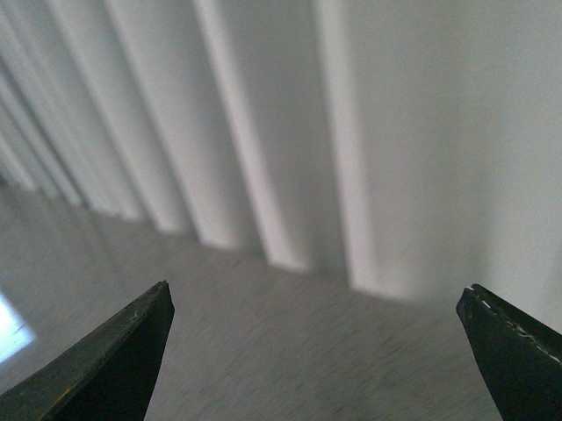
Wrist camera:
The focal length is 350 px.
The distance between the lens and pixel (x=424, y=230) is 14.4 inches.
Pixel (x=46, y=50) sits 22.1 inches from the camera.
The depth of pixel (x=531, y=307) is 12.1 inches.
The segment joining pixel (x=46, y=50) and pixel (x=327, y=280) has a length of 22.6 inches.
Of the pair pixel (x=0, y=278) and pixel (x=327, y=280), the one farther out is pixel (x=0, y=278).
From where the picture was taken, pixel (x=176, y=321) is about 18.9 inches away.
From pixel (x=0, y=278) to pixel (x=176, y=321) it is 18.9 inches.
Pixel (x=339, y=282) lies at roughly 18.5 inches from the camera.
